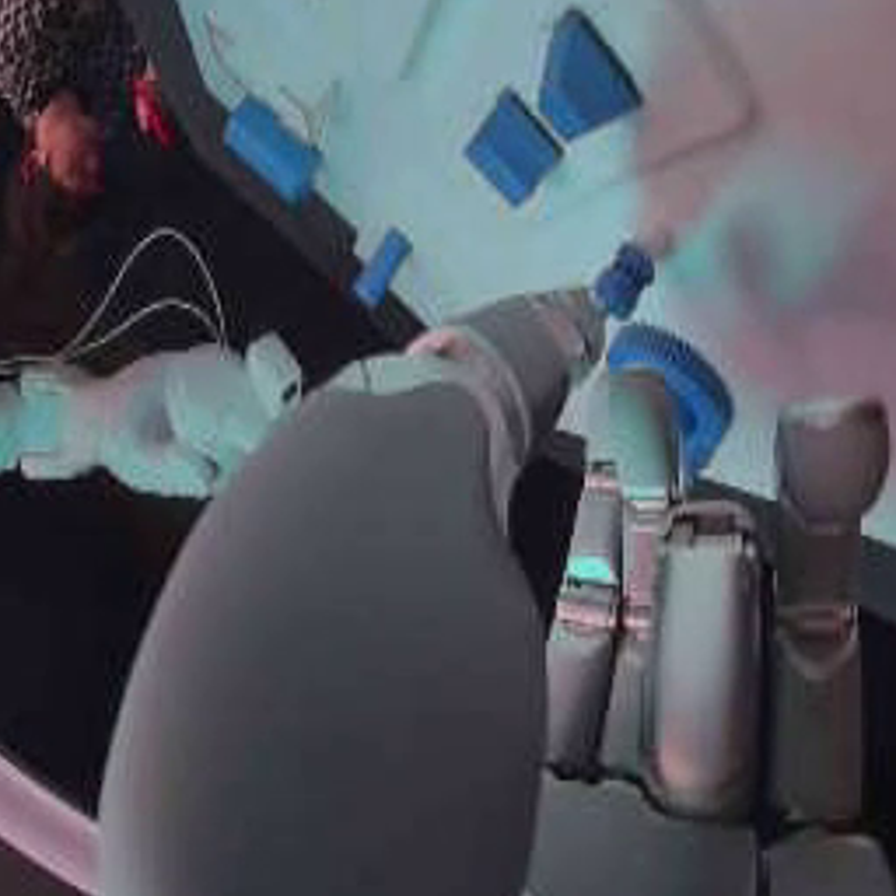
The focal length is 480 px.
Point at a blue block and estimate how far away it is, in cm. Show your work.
Pixel: (512, 148)
Opposite edges: (488, 124), (540, 176)
Span in the image = √((540 - 488)² + (176 - 124)²) = 74 px
True span ≈ 1.9 cm
Depth = focal length × true span / span in the image = 480 × 1.9 / 74 = 12.3 cm
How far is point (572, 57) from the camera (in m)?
0.09
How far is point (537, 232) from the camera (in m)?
0.18
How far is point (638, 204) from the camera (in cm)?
13.5
